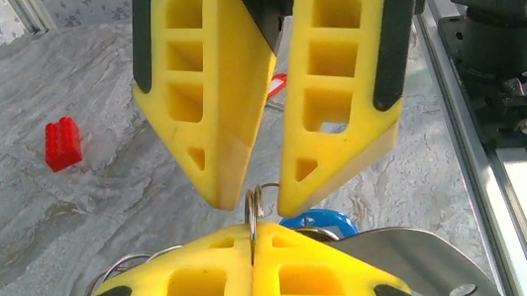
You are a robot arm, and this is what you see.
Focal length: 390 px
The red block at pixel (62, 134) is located 39cm from the end effector's fingertips.
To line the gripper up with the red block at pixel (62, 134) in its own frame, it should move 21cm left and 15cm down.
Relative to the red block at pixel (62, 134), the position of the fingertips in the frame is lower.
